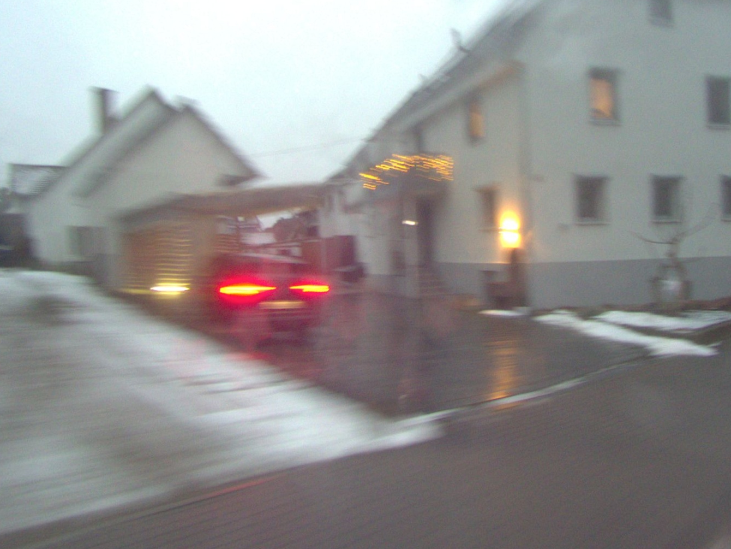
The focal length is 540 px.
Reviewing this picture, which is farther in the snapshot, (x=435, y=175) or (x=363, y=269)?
(x=363, y=269)

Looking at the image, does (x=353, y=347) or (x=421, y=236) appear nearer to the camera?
(x=353, y=347)

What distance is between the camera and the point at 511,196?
1384cm

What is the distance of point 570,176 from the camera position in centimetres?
1329

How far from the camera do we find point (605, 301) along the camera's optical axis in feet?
44.7

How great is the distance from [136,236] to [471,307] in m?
8.14

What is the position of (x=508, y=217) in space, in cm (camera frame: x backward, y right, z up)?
(-1403, 371, 143)

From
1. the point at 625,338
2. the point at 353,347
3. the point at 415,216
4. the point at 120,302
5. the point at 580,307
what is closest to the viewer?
the point at 353,347

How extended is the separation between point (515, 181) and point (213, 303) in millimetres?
7987

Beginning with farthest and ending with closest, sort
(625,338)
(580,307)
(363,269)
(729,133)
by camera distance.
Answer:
(363,269), (729,133), (580,307), (625,338)

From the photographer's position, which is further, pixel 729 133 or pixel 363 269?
pixel 363 269

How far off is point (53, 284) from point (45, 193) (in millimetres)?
6546

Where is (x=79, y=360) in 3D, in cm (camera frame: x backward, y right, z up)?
(-668, -350, -101)

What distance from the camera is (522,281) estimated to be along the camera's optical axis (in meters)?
13.0

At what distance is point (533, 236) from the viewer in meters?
13.1

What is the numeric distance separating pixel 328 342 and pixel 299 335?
0.73m

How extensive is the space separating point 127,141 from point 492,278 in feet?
32.6

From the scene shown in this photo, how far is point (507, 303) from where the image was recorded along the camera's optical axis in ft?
45.8

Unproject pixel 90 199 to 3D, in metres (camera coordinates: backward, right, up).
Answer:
(-14.67, -7.42, 1.96)

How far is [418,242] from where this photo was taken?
19149 mm

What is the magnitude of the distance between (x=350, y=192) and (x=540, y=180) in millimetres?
10800

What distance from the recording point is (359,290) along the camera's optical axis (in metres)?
19.2

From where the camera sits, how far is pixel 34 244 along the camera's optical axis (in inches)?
861
